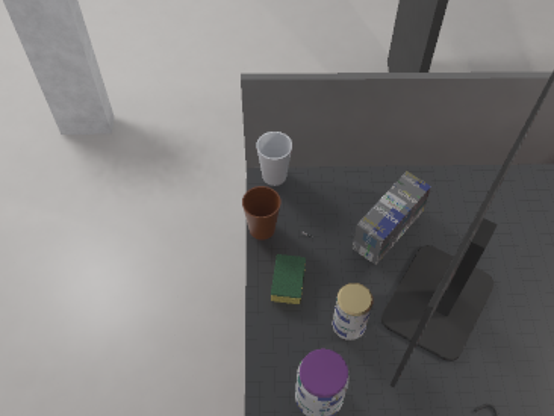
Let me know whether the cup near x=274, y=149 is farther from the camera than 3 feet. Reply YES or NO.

YES

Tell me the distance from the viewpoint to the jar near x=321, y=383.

3.4 feet

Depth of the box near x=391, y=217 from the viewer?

4.2 feet

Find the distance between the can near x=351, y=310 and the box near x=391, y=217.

0.8 feet

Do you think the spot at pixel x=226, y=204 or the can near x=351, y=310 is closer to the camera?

The can near x=351, y=310

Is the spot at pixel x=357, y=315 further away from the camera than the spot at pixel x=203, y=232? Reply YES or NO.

NO

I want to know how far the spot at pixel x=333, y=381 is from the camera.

3.4 feet

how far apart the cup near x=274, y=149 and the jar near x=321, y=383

1.9 feet

